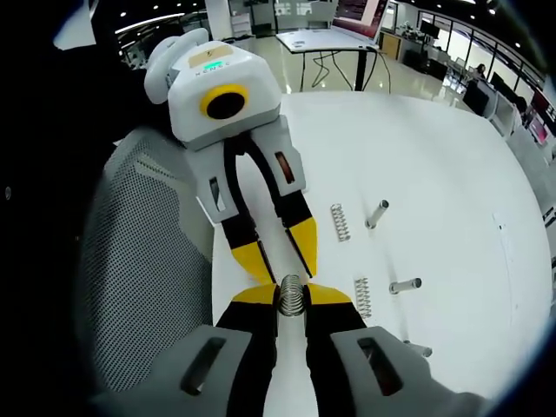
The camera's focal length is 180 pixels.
I wonder if the surface at (x=217, y=316) is further away from the camera than the surface at (x=188, y=180).
Answer:
nope
Which of the two, the surface at (x=359, y=261) or the surface at (x=276, y=160), is further from the camera?
Answer:
the surface at (x=359, y=261)
Can you see whether the surface at (x=334, y=234) or the surface at (x=274, y=48) is farther from the camera?
Answer:
the surface at (x=274, y=48)
How far back from the lens is the surface at (x=407, y=121)?
Answer:
36.6 cm
What is the direct line distance between the surface at (x=274, y=48) and the surface at (x=188, y=180)?
Answer:
377.0 cm
Roughly how far is the surface at (x=334, y=234) from the surface at (x=276, y=160) in the actual scene?
Answer:
14.8 cm
